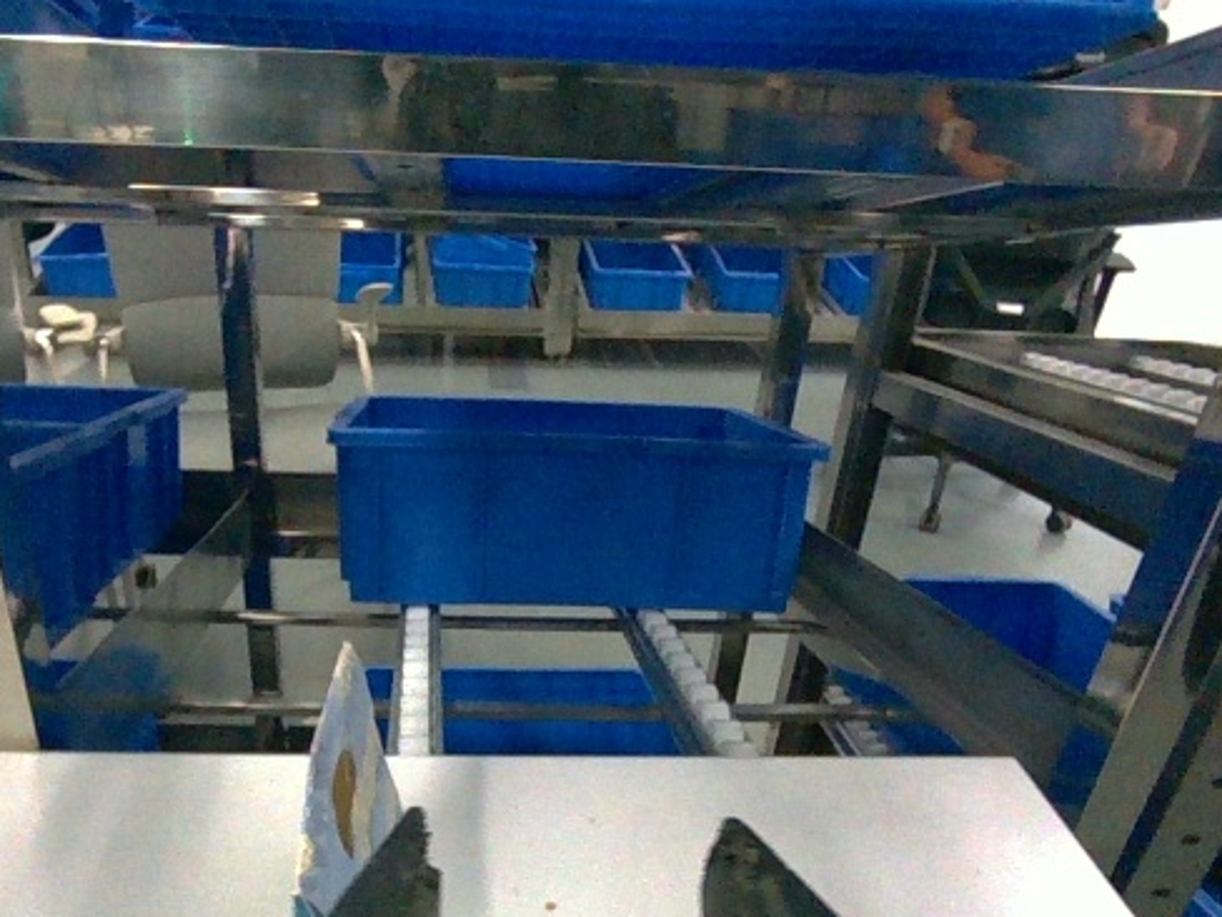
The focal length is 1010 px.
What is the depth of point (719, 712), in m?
0.76
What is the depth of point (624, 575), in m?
0.96
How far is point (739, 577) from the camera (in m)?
0.96
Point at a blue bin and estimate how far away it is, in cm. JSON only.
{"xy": [509, 502], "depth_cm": 93.0}
